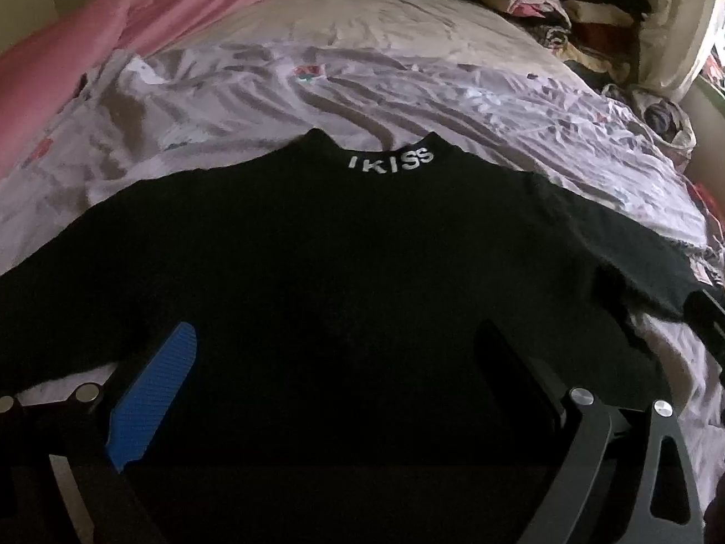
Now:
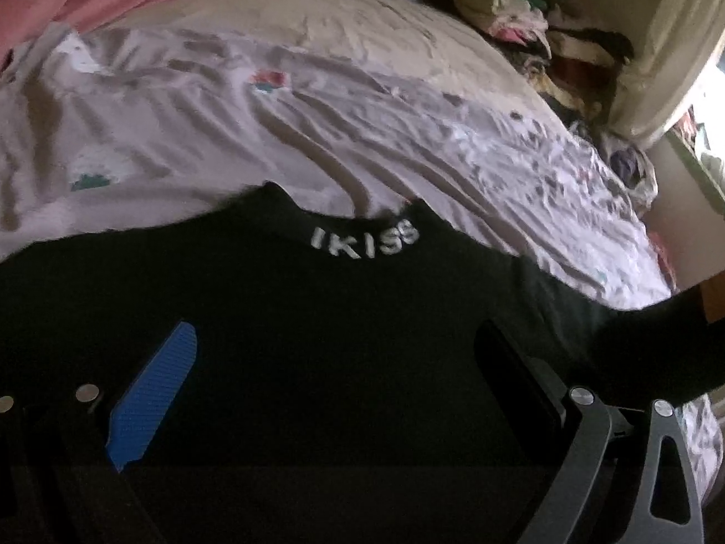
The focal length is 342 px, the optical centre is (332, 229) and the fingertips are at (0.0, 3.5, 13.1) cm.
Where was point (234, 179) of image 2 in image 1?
[288, 134]
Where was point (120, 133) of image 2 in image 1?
[195, 116]
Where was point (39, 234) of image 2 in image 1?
[142, 176]
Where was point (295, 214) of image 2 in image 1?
[336, 149]
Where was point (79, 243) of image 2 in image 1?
[173, 179]
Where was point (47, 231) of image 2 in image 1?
[148, 174]
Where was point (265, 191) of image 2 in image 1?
[312, 134]
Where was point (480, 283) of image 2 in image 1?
[490, 189]
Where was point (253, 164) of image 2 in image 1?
[301, 125]
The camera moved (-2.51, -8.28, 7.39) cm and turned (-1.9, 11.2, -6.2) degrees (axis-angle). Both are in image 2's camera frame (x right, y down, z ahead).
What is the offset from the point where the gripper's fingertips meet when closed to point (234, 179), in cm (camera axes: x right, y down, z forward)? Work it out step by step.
Match in image 1: (288, 134)
Lens distortion: small
With the camera's turn undone = (288, 134) rotated by (1.9, -11.2, 6.2) degrees = (229, 109)
Shift in y = 109 - 179 = -70 px
Pixels from centre = 109 - 229 = -120 px
Depth = (focal length × move down - pixels from centre × move ahead) / shift = (342 × (-8.28) - (-120) × 7.39) / (-70) = (-2831.76 - (-886.8)) / (-70) = -1944.96 / (-70) = 27.8 cm
Right of the camera ≈ -8.3 cm
Down from the camera ≈ -4.2 cm
From the fingertips = (right, down, depth) - fingertips = (-8.3, -4.2, 27.8) - (0.0, 3.5, 13.1) = (-8.3, -7.7, 14.7) cm
Would closing now pinch that exact spot? no
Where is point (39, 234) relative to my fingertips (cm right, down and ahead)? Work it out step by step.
Match in image 1: (142, 176)
Lens distortion: too large to triangulate
Depth ≈ 16.7 cm
Right of the camera ≈ -19.8 cm
Down from the camera ≈ 0.4 cm
From the fingertips = (right, down, depth) - fingertips = (-19.8, 0.4, 16.7) - (0.0, 3.5, 13.1) = (-19.8, -3.1, 3.6) cm
Would closing now pinch that exact spot? no
